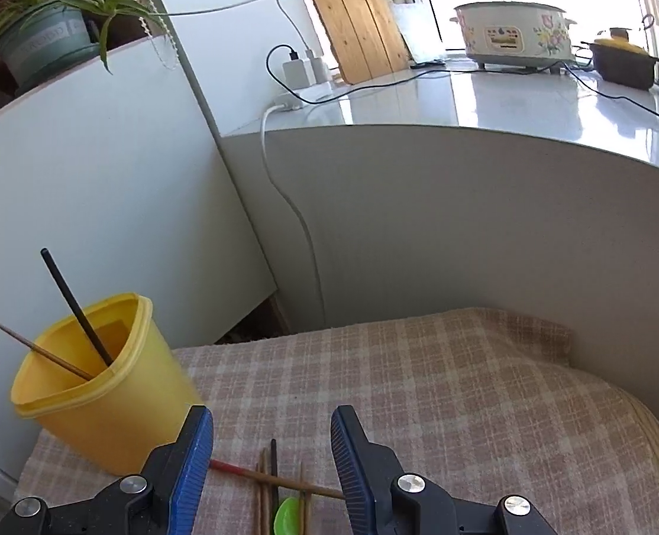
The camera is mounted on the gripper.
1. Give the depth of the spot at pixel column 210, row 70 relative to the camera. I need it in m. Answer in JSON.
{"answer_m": 0.49}
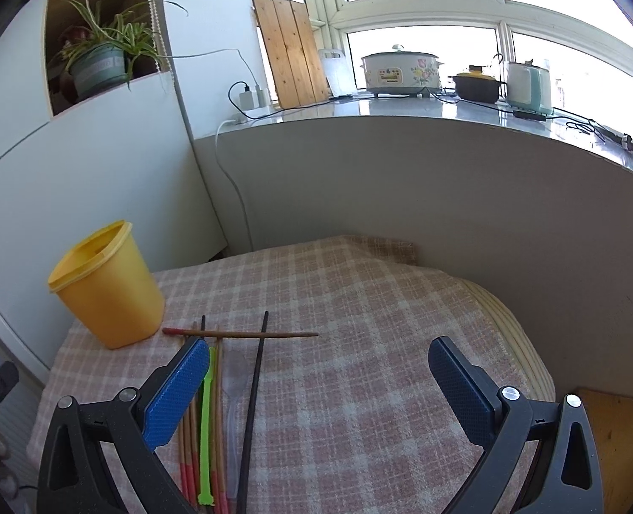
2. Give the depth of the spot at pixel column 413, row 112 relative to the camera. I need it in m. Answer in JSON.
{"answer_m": 0.30}
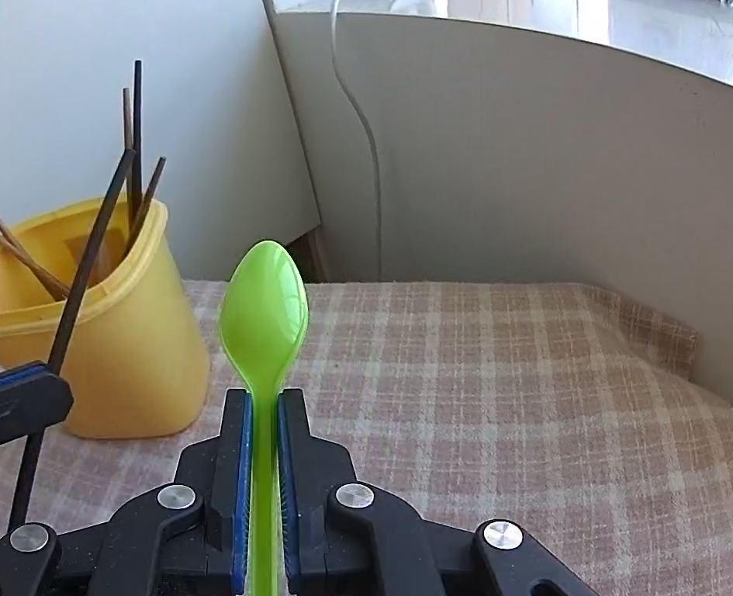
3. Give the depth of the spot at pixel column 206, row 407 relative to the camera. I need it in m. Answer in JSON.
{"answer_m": 0.32}
